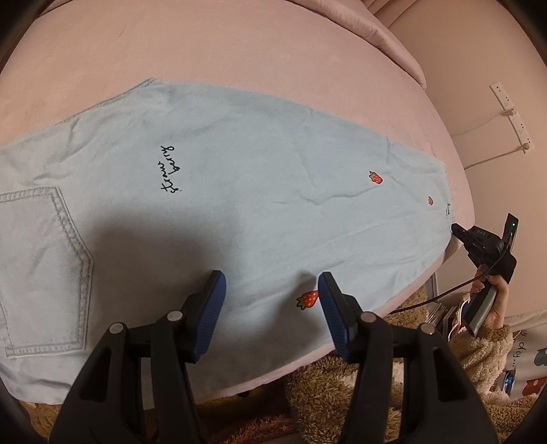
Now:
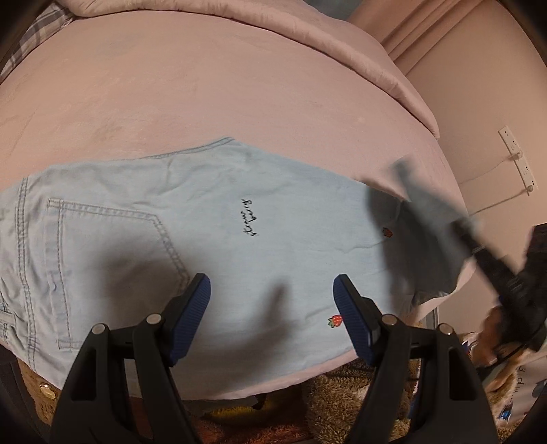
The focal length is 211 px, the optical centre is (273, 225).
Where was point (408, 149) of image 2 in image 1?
[393, 92]
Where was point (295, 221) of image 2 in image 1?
[238, 165]
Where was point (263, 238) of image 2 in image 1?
[190, 194]
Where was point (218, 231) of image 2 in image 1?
[125, 191]
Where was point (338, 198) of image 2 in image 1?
[303, 134]
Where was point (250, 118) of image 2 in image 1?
[185, 57]
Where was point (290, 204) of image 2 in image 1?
[229, 143]
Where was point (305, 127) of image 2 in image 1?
[258, 60]
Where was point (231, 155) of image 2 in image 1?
[150, 96]
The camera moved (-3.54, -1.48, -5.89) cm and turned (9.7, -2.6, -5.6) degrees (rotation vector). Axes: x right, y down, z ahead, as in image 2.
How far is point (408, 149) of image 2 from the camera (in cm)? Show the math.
In image 1: (393, 92)
Lens distortion: too large to triangulate
Depth ~ 44.0 cm
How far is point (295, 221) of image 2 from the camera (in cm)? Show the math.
In image 1: (238, 165)
Lens distortion: small
Corrected for the turn = (238, 165) rotated by (-9.7, 2.6, 5.6) degrees = (253, 200)
Disparity in x = 253 - 295 = -42 px
Pixels from centre = 253 - 273 = -20 px
Depth = (focal length * move right - pixels from centre * move ahead) / disparity = (211 * (-3.54) - (-20) * (-5.89)) / (-42) = (-746.94 - 117.8) / (-42) = -864.74 / (-42) = 20.6 cm
